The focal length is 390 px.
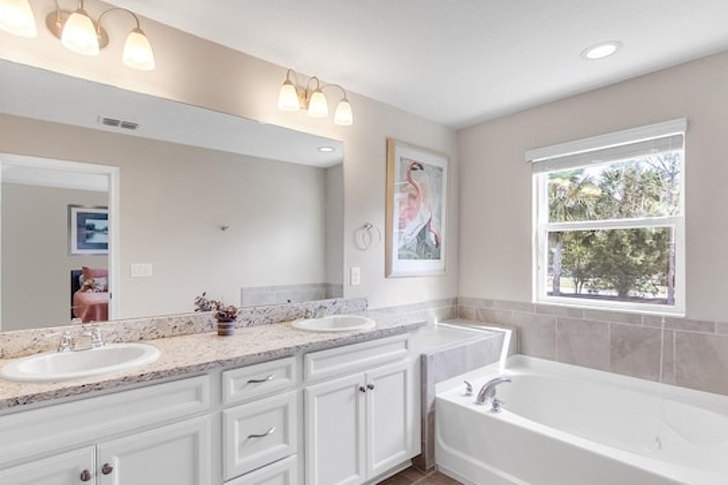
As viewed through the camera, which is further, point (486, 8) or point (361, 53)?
point (361, 53)

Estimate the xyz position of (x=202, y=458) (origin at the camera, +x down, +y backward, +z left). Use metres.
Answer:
(0.79, -1.37, 0.59)

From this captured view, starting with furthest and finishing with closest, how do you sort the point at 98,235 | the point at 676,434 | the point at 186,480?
the point at 676,434 → the point at 98,235 → the point at 186,480

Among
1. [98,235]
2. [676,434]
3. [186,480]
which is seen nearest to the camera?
[186,480]

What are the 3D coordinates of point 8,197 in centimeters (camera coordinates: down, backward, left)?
(-17, -148, 135)

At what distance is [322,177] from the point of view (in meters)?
2.46

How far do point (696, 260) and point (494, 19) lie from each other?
1.73m

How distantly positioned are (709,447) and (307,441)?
2079 mm

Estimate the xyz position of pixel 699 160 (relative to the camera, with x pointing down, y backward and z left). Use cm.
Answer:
(-45, -220, -187)

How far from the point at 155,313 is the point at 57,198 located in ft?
1.99

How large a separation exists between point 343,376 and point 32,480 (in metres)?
1.15

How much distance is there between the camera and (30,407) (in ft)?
3.50

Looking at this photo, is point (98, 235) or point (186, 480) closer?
point (186, 480)

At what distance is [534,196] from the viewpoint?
9.56ft

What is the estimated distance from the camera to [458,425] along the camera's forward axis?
2.17m

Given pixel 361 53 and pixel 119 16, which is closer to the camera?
pixel 119 16

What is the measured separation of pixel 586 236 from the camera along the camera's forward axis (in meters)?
2.71

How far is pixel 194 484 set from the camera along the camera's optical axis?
4.45ft

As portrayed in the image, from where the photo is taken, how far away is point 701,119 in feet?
7.20

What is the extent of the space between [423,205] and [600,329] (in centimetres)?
149

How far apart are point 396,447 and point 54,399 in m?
1.60

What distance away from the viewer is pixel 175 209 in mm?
1855

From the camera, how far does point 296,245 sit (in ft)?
7.71
